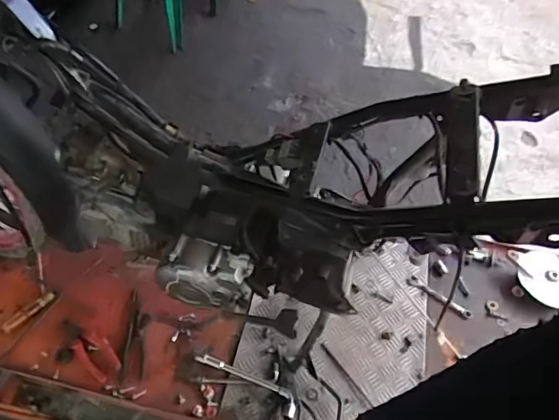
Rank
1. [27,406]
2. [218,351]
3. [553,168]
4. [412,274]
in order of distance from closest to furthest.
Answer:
[218,351]
[412,274]
[27,406]
[553,168]

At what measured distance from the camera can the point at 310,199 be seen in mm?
627

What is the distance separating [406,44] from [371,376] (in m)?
2.106

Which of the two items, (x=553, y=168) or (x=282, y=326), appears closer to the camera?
(x=282, y=326)

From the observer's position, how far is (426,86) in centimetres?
257.1

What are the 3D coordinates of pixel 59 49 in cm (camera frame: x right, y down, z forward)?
(-29.5, -21.4, 63.1)

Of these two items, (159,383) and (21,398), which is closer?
(159,383)

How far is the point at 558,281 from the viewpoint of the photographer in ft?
3.755

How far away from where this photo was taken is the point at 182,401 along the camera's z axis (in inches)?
38.14

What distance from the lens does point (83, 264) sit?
111.8 cm

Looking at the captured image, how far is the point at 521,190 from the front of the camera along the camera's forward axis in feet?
6.827

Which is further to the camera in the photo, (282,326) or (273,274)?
(273,274)

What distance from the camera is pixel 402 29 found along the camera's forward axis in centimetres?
265.6

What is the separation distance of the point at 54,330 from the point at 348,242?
2.343 ft

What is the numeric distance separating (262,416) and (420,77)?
6.717 ft

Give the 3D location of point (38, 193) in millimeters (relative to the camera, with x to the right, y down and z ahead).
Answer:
(-438, -30, 863)

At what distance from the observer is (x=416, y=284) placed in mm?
1163

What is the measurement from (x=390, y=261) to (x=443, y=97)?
585 millimetres

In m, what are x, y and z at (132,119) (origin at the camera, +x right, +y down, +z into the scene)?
(-0.221, -0.137, 0.713)

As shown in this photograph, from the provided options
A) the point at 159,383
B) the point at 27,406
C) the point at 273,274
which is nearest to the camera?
the point at 273,274

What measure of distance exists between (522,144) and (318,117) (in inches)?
36.05

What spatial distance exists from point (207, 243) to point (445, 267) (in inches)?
26.56

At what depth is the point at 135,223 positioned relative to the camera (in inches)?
31.55
